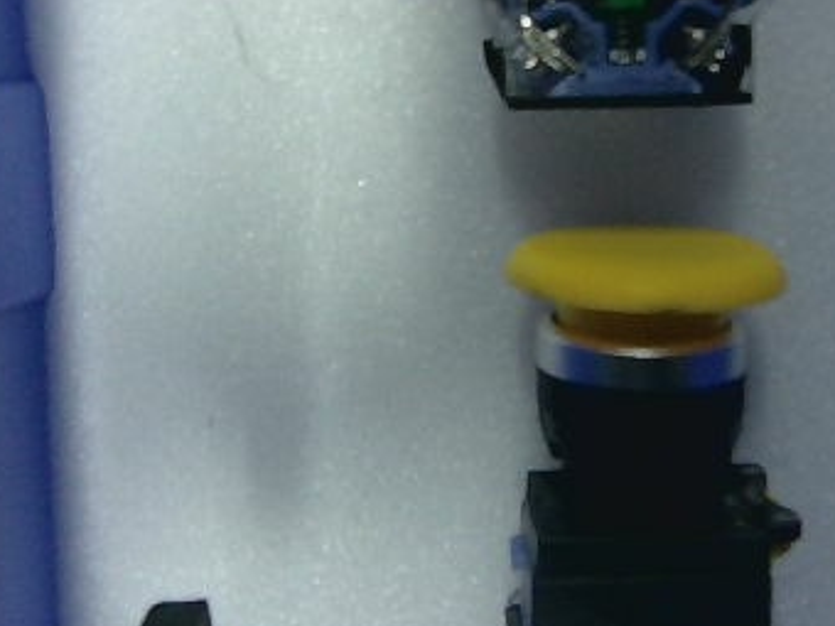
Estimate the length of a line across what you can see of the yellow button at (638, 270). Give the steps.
Real size ~ 4.2 cm
Endpoints: (507, 270), (784, 270)
Apparent size = 784 - 507 = 277 px
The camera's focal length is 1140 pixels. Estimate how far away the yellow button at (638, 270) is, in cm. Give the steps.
Distance from the camera = focal length * real size / apparent size = 1140 * 4.2 / 277 = 17.3 cm
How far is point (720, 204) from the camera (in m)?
0.179
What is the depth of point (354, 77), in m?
0.177
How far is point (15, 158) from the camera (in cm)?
16.6
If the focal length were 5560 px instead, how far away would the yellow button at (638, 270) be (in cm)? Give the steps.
Distance from the camera = focal length * real size / apparent size = 5560 * 4.2 / 277 = 84.3 cm
